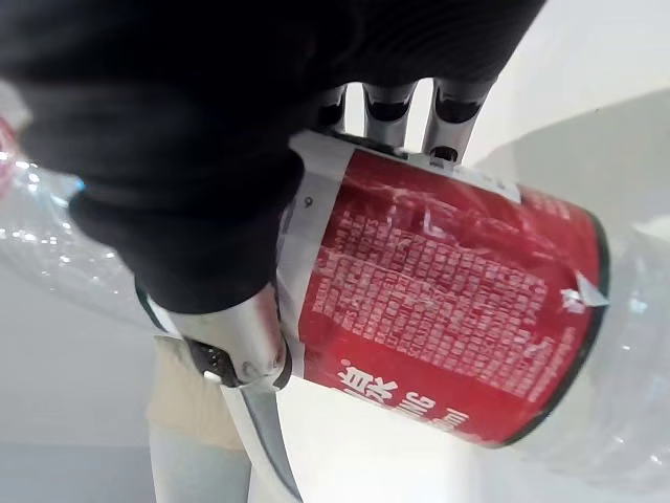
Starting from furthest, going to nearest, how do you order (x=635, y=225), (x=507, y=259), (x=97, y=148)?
(x=635, y=225) → (x=507, y=259) → (x=97, y=148)

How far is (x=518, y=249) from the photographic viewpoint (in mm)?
72

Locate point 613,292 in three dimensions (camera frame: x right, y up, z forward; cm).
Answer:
(6.6, -0.7, 7.2)

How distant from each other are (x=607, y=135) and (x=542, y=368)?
0.308 ft

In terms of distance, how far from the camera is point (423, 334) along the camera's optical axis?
0.075 metres

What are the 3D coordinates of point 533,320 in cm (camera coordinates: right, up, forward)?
(4.7, -1.3, 7.2)

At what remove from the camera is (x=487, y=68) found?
0.191 feet

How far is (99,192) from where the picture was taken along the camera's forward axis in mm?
47

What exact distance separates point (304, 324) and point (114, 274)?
0.198ft

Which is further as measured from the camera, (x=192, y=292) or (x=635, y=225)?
(x=635, y=225)

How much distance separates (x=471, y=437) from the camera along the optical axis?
8.9cm

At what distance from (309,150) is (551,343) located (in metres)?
0.074

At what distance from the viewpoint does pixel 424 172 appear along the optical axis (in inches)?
3.22

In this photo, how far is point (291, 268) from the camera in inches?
3.01

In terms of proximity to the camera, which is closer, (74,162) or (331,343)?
(74,162)

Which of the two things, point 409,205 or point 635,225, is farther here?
point 635,225

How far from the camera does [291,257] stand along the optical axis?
7.6cm

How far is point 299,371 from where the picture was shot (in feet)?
0.301

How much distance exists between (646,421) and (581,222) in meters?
0.050

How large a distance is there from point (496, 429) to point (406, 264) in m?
0.052

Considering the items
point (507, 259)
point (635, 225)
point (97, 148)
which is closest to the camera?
point (97, 148)

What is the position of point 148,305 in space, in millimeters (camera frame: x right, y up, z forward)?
(-48, -11, 84)
